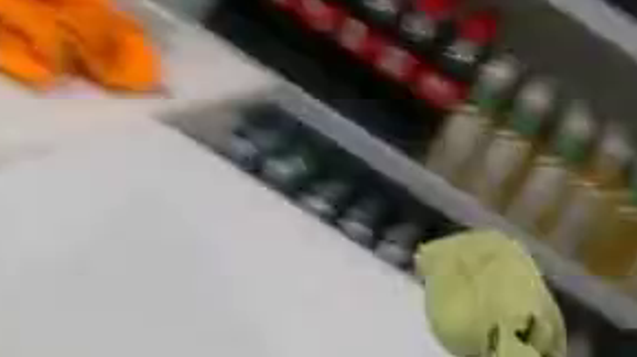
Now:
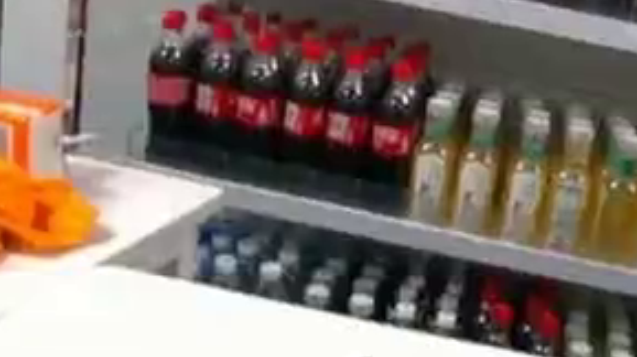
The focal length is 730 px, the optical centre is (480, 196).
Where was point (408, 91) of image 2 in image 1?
[469, 50]
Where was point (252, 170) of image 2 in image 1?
[302, 72]
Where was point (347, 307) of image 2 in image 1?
[343, 228]
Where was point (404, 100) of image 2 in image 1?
[462, 57]
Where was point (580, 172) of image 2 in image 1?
[602, 187]
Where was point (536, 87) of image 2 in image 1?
[584, 89]
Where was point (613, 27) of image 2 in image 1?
out of view
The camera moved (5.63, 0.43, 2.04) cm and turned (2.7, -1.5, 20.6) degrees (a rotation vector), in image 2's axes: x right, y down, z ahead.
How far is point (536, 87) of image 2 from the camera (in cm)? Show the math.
Match in image 1: (584, 89)
Lens distortion: small
Corrected for the turn = (584, 89) rotated by (-2.7, 1.5, -20.6) degrees = (564, 90)
Parallax in x = 564 - 536 = 28 px
Pixels from centre = 564 - 480 = 84 px
Depth = (focal length · move right - pixels from centre · move ahead) / parallax = (730 · 5.63 - 84 · 2.04) / 28 = (4109.9 - 171.36) / 28 = 3938.54 / 28 = 140.7 cm
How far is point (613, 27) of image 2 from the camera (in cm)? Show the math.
Match in image 1: out of view, so can't triangulate
Estimated depth ≈ 106.1 cm
